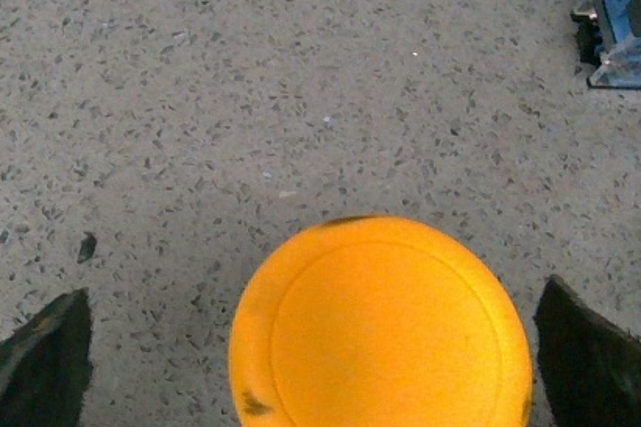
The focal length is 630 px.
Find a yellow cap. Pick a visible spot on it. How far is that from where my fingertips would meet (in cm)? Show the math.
Where the fingertips would meet: pixel (300, 305), depth ≈ 10.2 cm
Yellow cap: pixel (378, 373), depth ≈ 7.7 cm
Ahead = object depth - fingertip depth = 7.7 - 10.2 = -2.5 cm
Right of the fingertips ≈ 0.7 cm
Down from the fingertips ≈ 0.3 cm
Total distance = √(ahead² + right² + down²) = √((-2.5)² + 0.7² + 0.3²) = 2.6 cm
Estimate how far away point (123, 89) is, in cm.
18.4
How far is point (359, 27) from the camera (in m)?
0.195
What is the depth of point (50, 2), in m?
0.200
